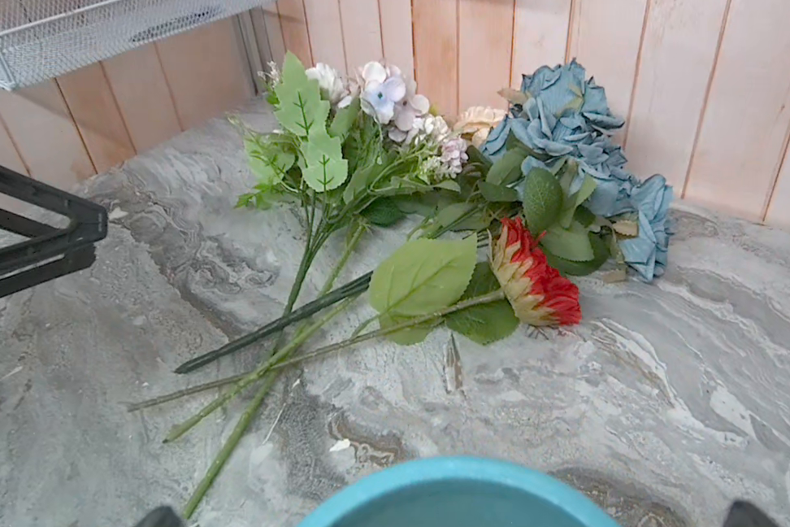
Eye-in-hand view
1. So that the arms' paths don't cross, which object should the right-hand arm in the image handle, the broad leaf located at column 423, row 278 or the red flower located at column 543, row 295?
the red flower
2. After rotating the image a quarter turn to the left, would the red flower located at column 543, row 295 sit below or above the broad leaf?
above
